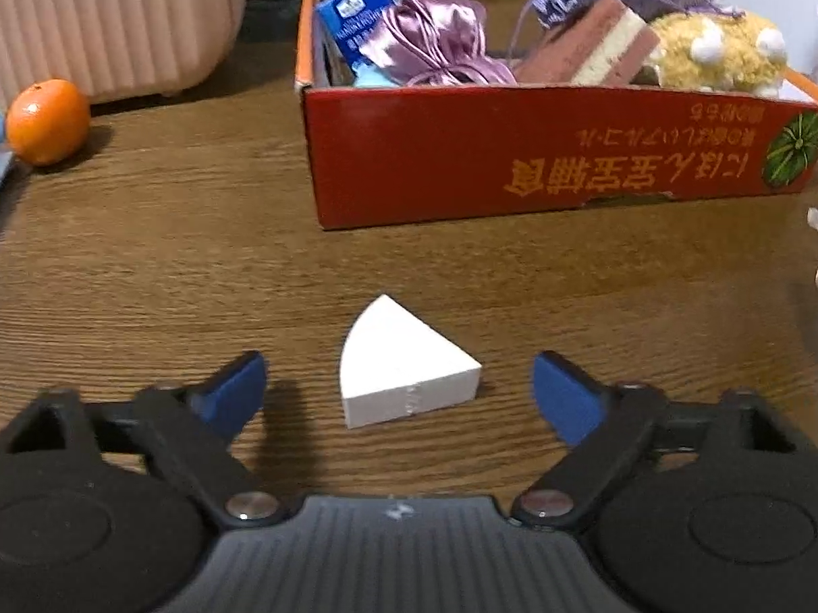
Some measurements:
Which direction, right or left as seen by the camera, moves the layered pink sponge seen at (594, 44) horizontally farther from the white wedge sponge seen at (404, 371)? right
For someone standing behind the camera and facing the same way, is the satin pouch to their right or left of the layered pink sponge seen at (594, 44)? left
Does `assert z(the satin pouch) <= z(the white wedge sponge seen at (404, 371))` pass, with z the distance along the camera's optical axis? no
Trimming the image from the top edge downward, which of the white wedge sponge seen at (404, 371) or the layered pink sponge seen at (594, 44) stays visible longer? the white wedge sponge
